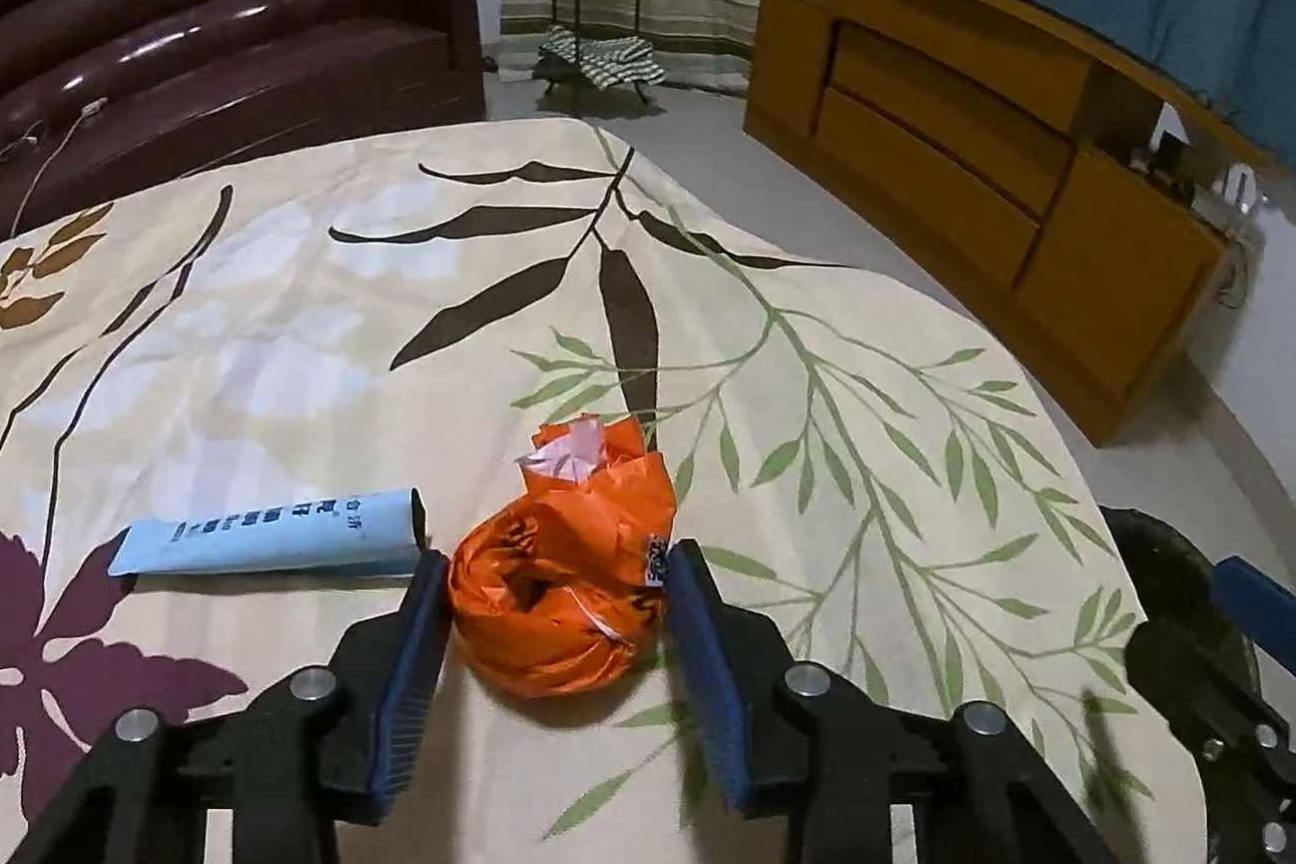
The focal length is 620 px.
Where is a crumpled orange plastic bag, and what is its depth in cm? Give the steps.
Location: (558, 591)
Edge pixels: (458, 544), (658, 567)
Size in pixels = √((658 − 458)² + (567 − 544)²) = 201 px
True size ≈ 3.7 cm
Distance = focal length × true size / size in pixels = 620 × 3.7 / 201 = 11.4 cm
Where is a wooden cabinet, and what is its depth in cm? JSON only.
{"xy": [1000, 159], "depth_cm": 91.8}
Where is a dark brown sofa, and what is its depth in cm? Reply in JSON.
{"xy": [167, 42], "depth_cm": 129.1}
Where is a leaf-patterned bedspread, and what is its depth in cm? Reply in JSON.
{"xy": [308, 359], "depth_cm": 18.7}
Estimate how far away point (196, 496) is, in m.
0.150
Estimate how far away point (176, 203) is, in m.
0.309
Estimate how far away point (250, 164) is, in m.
0.337
